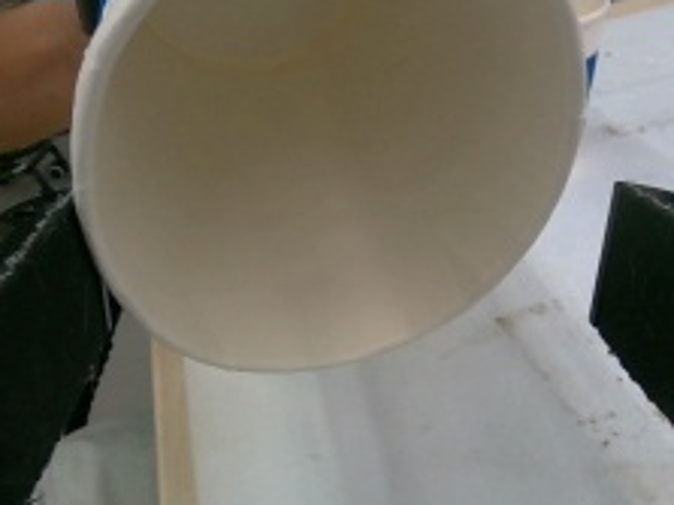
What distance separates the spot at (394, 488) from the camera? I need it in centimetres. No need to be exact. 23
Work out how far the spot at (176, 443) is from the camera's viewpoint. I need it in centimetres. No need to be exact. 26
What's the depth to the spot at (669, 146)? I need it in centimetres. No need to be exact. 39
what is distance of the spot at (473, 400) to the camera
I need it in centimetres. No need to be exact. 26
Which has the lower depth value, the spot at (451, 494) or the spot at (367, 71)? spot at (367, 71)
How far would I have to move to get from the spot at (473, 400) to the spot at (612, 461) in a straight line? I need it in centimetres. No need to be exact. 5
